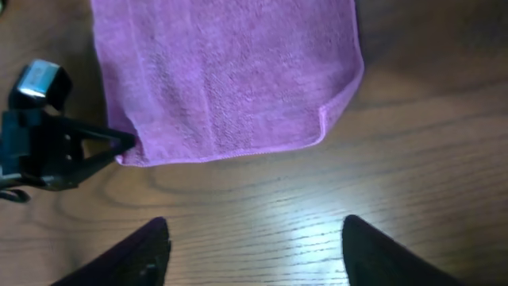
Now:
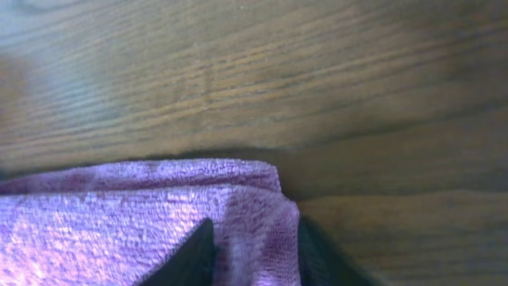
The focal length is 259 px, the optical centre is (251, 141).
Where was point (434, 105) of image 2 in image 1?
out of view
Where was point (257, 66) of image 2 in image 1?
out of view
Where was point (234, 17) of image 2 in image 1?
out of view
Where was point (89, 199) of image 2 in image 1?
out of view
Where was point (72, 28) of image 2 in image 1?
out of view
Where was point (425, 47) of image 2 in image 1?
out of view
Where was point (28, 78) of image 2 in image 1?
out of view
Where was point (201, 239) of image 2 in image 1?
on the gripper
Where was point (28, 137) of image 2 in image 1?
out of view
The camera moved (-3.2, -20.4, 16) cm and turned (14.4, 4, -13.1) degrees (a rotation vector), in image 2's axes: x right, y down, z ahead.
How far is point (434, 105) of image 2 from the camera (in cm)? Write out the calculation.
Same point in image 1: out of view, so can't triangulate
Estimated depth ≈ 11.4 cm
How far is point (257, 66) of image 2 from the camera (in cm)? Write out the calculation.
Same point in image 1: out of view, so can't triangulate
Estimated depth ≈ 15.0 cm
